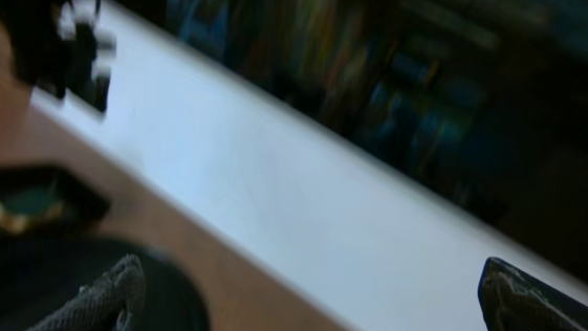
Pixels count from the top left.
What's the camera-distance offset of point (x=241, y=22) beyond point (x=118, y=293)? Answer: 0.807 meters
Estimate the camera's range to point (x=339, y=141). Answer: 0.810 meters
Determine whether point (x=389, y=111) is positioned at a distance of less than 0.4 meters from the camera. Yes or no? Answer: No
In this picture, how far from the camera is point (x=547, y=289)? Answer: 0.072 meters
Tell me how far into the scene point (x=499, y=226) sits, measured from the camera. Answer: 0.744 meters
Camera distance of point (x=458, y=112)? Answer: 0.748 meters
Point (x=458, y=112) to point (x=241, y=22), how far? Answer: 0.586 meters
